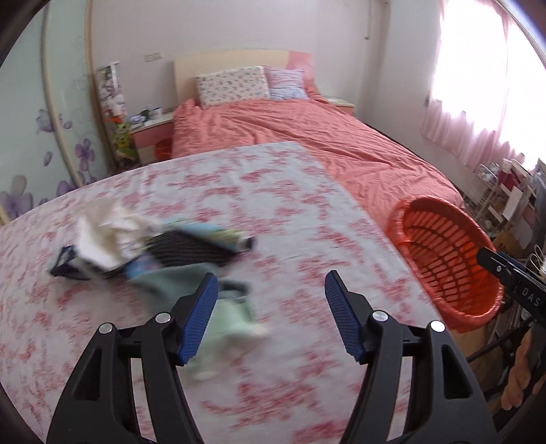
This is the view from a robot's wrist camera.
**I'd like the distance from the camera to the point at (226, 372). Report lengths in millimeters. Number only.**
141

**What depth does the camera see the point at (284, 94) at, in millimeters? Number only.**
1817

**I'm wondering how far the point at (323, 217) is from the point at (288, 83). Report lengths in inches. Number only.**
82.7

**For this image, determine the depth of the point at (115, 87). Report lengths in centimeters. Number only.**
123.3

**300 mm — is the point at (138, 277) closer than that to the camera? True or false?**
True

